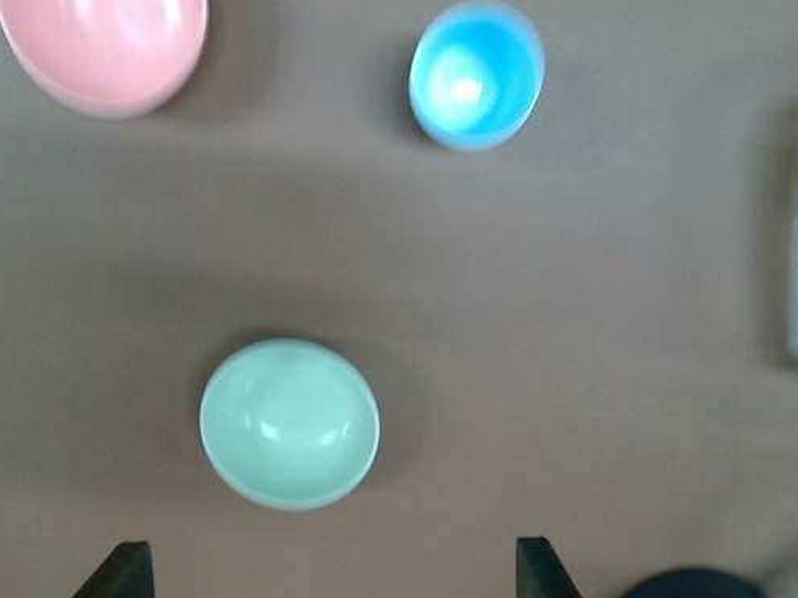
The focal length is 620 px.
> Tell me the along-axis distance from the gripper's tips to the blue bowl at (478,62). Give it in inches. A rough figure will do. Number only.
11
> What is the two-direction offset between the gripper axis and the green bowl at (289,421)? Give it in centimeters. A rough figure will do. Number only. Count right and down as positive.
[-6, 6]
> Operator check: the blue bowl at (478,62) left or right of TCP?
right
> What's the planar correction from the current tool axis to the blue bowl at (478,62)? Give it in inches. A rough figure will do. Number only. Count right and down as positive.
[3, -8]
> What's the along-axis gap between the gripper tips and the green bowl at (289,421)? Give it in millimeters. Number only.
345
